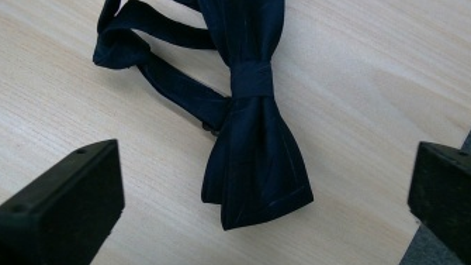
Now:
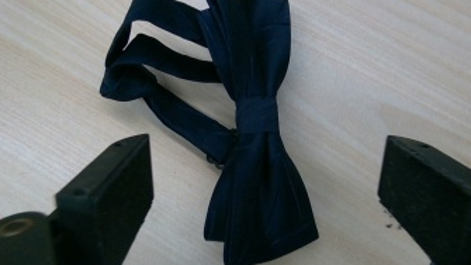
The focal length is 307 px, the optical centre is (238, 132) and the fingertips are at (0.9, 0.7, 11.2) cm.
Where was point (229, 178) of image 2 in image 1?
[225, 144]
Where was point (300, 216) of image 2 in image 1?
[295, 179]
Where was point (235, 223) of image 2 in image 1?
[232, 187]
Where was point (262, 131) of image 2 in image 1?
[257, 95]
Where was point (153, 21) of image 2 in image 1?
out of view
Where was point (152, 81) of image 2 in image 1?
[145, 48]
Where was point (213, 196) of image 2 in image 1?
[208, 163]
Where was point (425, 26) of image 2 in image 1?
out of view
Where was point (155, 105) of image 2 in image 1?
[149, 72]
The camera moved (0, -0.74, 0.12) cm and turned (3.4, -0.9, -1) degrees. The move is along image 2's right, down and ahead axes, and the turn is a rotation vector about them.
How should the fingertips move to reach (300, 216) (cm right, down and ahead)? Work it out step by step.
Match in image 1: (295, 179)
Lens distortion: small
With the camera's turn undone = (295, 179) rotated by (-3.4, 0.9, 1) degrees = (300, 199)
Disparity in y = 199 - 216 = -17 px
Pixels from centre = 199 - 132 = 67 px
Depth = (focal length * move down - pixels from centre * move ahead) / disparity = (307 * (-0.74) - 67 * 0.12) / (-17) = (-227.18 - 8.04) / (-17) = -235.22 / (-17) = 13.8 cm
Right of the camera = (x - centre x) * depth / focal length = (300 - 238) * 13.8 / 307 = 2.8 cm
Down from the camera = (y - centre y) * depth / focal length = (216 - 132) * 13.8 / 307 = 3.8 cm
From the fingertips = (right, down, depth) - fingertips = (2.8, 3.8, 13.8) - (0.9, 0.7, 11.2) = (1.9, 3.1, 2.6) cm
Between the fingers? no
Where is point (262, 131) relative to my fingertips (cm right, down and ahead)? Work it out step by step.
Match in image 1: (257, 95)
Lens distortion: small
With the camera's turn undone = (257, 95) rotated by (-3.4, 0.9, 1) degrees = (262, 114)
Disparity in y = 114 - 131 = -17 px
Pixels from centre = 114 - 132 = -18 px
Depth = (focal length * move down - pixels from centre * move ahead) / disparity = (307 * (-0.74) - (-18) * 0.12) / (-17) = (-227.18 - (-2.16)) / (-17) = -225.02 / (-17) = 13.2 cm
Right of the camera = (x - centre x) * depth / focal length = (262 - 238) * 13.2 / 307 = 1.0 cm
Down from the camera = (y - centre y) * depth / focal length = (131 - 132) * 13.2 / 307 = 0.0 cm
From the fingertips = (right, down, depth) - fingertips = (1.0, 0.0, 13.2) - (0.9, 0.7, 11.2) = (0.1, -0.7, 2.0) cm
Between the fingers? no
